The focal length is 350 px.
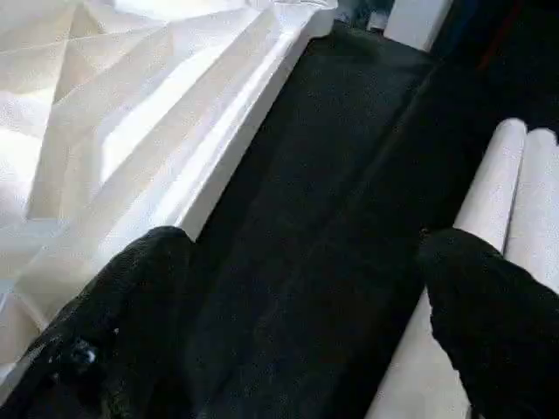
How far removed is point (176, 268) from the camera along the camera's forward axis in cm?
8.7

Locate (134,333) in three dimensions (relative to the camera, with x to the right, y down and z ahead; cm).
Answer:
(-2.8, 2.3, 6.6)

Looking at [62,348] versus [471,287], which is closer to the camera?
[62,348]

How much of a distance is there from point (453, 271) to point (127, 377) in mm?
73

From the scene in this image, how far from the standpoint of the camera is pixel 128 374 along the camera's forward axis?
0.213ft

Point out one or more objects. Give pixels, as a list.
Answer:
- leg [515,175]

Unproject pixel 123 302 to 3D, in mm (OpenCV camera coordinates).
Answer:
(-29, 17, 64)

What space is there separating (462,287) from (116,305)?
0.07 metres

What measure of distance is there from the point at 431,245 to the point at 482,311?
0.074 ft

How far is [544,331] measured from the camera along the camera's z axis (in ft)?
0.20

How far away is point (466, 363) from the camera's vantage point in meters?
0.07

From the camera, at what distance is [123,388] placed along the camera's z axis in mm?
63

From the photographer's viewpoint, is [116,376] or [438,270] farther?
[438,270]

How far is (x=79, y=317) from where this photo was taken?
0.200ft

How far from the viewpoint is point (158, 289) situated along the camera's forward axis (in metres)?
0.08

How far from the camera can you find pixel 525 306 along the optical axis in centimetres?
6.3

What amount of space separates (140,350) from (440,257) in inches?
2.83

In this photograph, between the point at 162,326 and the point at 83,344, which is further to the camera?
the point at 162,326
